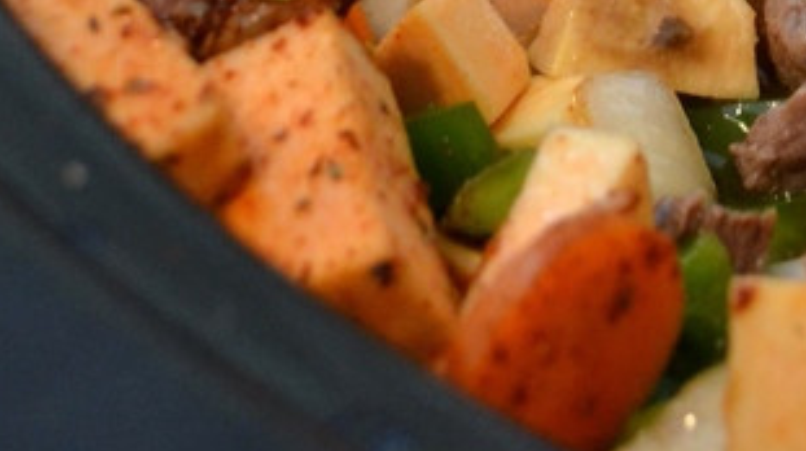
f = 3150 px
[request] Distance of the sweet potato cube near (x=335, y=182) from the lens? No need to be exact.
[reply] 0.31 meters
